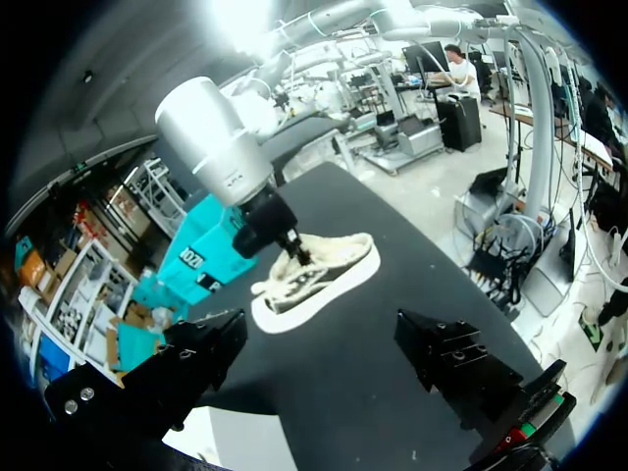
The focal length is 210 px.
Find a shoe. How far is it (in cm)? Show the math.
Pixel: (347, 265)
Opposite edges: (252, 313), (367, 234)
Size in pixels = √((367 - 252)² + (313 - 234)²) = 140 px
Actual size ≈ 26.0 cm
Distance from the camera = focal length × actual size / size in pixels = 210 × 26.0 / 140 = 39.0 cm
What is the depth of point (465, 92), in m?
1.31
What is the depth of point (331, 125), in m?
1.37
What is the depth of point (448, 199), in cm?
133.0
